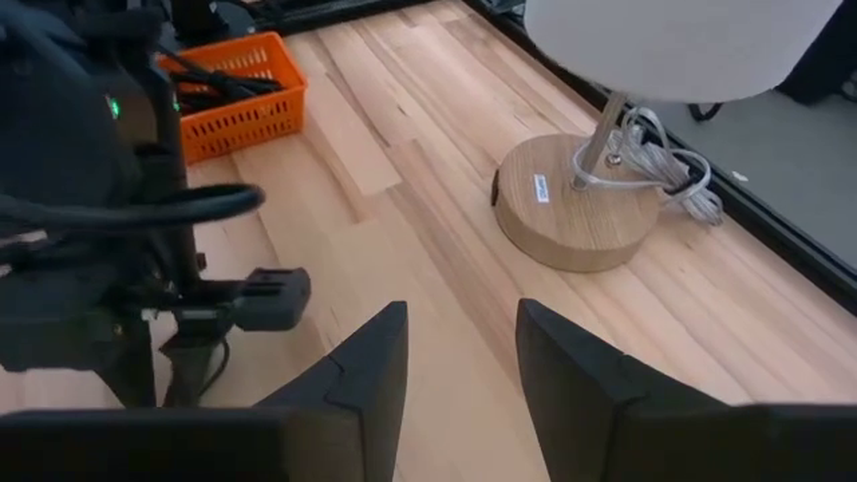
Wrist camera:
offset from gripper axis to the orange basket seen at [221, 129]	0.202 m to the left; 0.014 m up
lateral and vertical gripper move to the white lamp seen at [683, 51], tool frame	0.110 m to the right; 0.069 m up
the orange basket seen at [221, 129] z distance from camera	0.404 m
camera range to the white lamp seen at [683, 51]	0.201 m
